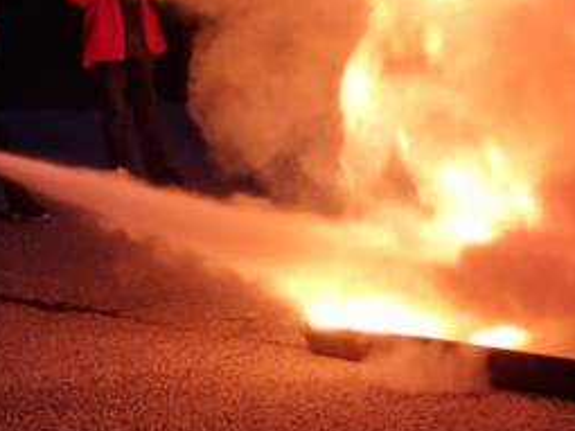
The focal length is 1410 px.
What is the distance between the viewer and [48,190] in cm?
1005

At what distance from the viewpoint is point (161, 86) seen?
15629 mm

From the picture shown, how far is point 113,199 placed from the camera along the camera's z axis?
909cm

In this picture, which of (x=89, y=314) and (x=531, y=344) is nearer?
(x=531, y=344)

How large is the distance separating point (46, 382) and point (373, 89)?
6.46 feet

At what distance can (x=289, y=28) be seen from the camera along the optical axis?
27.5 ft

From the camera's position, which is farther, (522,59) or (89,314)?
(89,314)

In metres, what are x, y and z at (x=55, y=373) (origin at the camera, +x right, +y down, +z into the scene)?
(-1.06, 0.72, 6.33)

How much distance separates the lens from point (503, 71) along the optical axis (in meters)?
5.84

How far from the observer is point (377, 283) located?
21.4ft

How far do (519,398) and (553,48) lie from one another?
142cm

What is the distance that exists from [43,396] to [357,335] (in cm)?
138

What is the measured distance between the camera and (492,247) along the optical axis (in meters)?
5.83

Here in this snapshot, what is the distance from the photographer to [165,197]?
351 inches

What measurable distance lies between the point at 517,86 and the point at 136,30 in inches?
187

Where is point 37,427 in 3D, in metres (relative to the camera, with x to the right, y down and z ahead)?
(-1.01, 0.86, 5.63)

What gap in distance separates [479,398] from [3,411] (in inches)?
78.7

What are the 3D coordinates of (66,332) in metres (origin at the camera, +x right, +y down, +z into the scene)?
(-1.10, 0.59, 6.97)

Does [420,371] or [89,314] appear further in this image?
[89,314]

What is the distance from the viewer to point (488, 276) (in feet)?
19.2

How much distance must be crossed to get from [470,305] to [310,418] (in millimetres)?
1006
